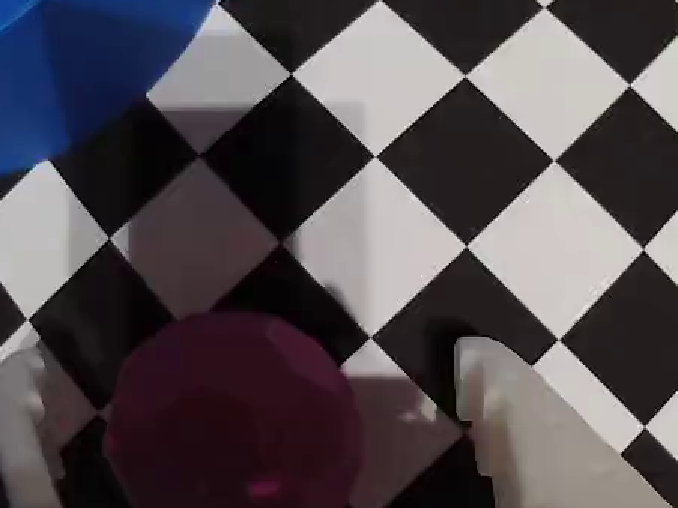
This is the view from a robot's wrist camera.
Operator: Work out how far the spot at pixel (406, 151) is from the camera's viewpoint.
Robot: It's roughly 12.9 cm from the lens.
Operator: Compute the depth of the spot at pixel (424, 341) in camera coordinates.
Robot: Somewhere near 12.2 cm.
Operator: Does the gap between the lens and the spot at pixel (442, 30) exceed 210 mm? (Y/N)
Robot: N.
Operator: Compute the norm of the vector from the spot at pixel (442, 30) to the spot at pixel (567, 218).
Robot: About 3.7 cm.
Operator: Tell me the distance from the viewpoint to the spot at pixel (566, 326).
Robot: Estimated at 12.1 cm.
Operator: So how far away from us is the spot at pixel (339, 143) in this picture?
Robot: Maybe 13.0 cm.
